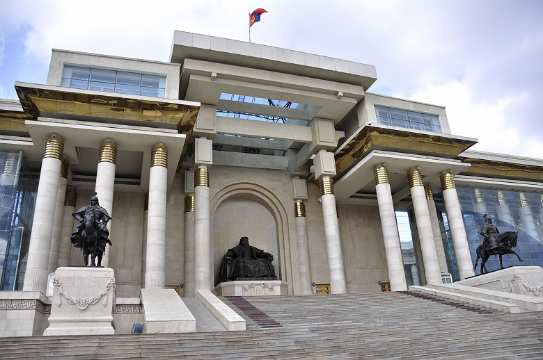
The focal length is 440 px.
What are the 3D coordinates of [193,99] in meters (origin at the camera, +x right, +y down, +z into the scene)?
(-3.31, -3.39, 18.62)

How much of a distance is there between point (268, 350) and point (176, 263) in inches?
467

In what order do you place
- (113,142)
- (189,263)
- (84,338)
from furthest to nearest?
1. (189,263)
2. (113,142)
3. (84,338)

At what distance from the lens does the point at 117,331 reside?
12617mm

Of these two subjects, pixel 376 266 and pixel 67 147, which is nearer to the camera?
pixel 67 147

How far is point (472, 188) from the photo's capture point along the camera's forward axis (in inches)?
908

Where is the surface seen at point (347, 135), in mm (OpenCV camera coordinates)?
(3693, -2175, 21375)

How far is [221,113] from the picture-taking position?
23.4m

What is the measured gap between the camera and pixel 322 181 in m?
20.2

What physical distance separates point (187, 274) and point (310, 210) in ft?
24.1

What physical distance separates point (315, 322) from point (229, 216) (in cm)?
1211

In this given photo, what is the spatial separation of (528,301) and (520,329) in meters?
2.06

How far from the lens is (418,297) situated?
1491cm

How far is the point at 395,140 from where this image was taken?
62.3 feet

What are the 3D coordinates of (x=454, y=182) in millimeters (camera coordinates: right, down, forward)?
(8768, 117, 21172)

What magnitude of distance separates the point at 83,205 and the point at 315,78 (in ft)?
38.1

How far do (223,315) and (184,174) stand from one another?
11.6 m

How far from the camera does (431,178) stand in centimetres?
2138

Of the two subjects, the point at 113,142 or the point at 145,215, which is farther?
the point at 145,215

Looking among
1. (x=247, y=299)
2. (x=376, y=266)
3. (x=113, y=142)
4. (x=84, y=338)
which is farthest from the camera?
(x=376, y=266)

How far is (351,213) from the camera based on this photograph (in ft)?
79.9

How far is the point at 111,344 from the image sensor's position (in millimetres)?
7906

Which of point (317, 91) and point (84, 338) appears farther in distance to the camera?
point (317, 91)
